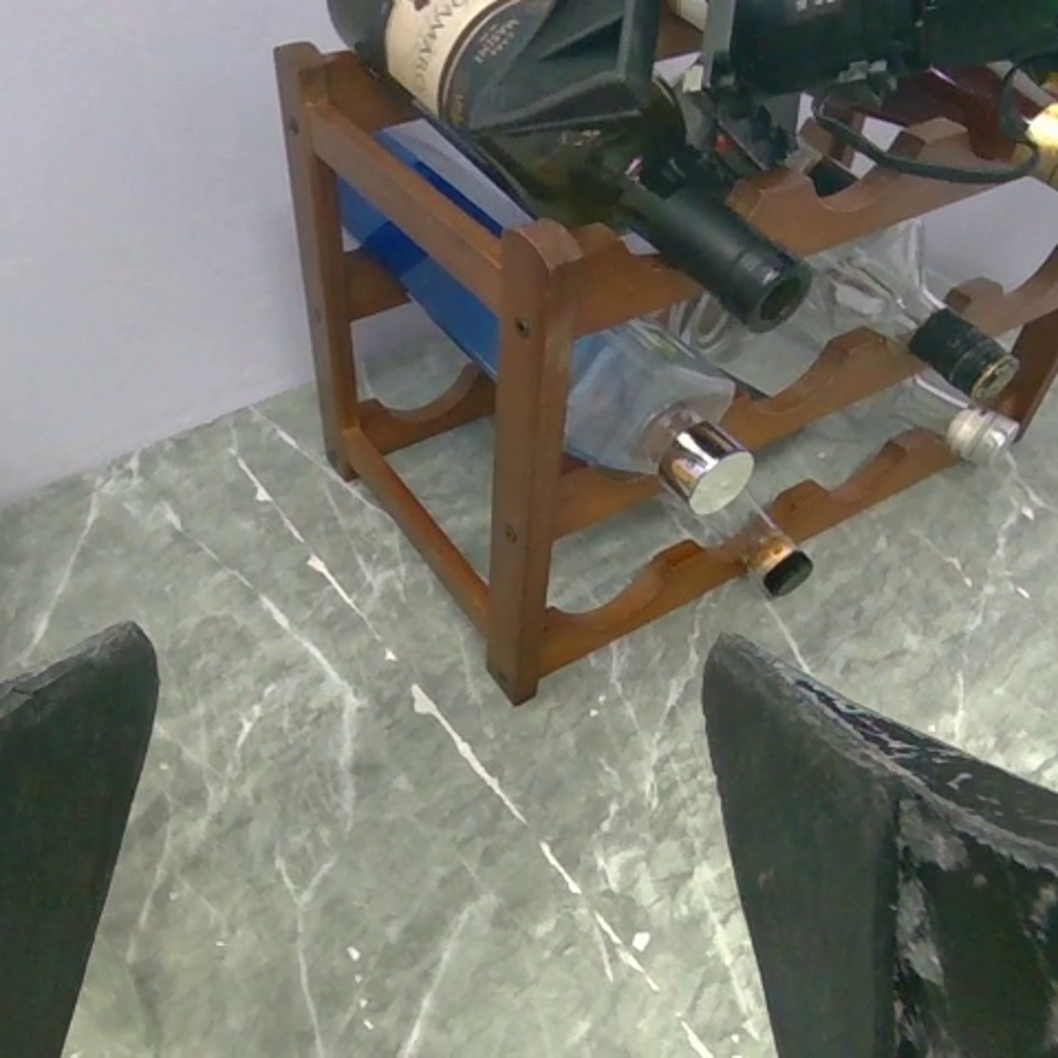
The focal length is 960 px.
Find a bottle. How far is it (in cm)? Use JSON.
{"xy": [516, 67], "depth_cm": 36.4}
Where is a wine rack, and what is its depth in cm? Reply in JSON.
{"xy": [560, 281], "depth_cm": 32.9}
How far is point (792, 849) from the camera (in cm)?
10.7
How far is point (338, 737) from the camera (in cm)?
49.9
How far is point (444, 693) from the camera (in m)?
0.518
